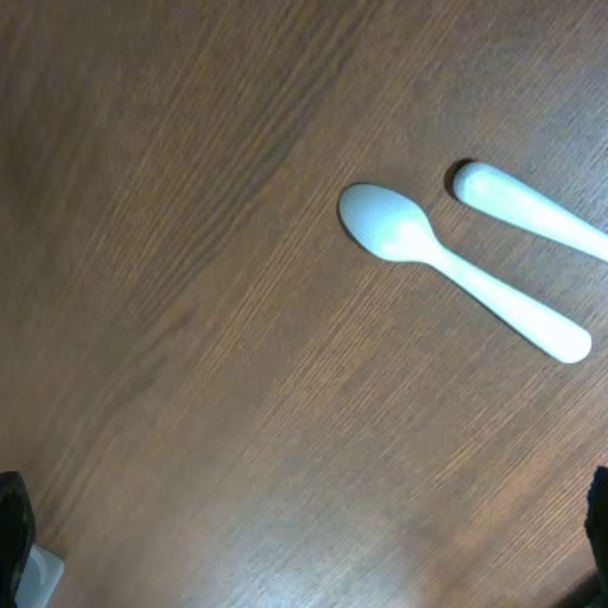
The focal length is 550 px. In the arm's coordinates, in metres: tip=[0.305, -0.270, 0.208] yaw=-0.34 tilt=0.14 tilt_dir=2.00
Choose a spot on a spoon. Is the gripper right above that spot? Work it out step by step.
Spoon: pixel (385, 220)
Where the gripper would land: (336, 239)
Error right in the image ≈ 0.025 m
Error up in the image ≈ 0.013 m
Image right, in the arm's axes = (cos(yaw), sin(yaw)) = (cos(-0.34), sin(-0.34)) = (0.943, -0.333)
Image up, in the arm's axes = (-sin(yaw), cos(yaw)) = (0.333, 0.943)
Move = error right × image right + error up × image up = 0.025 × (0.943, -0.333) + 0.013 × (0.333, 0.943) = (0.028, 0.004) m
Goal = tip + move = (0.305, -0.270) + (0.028, 0.004) = (0.333, -0.266) m
Distance to move = √(0.028² + 0.004²) = 0.028 m
Lined up (within 0.02 m)? 0.028 ≥ 0.02, so no
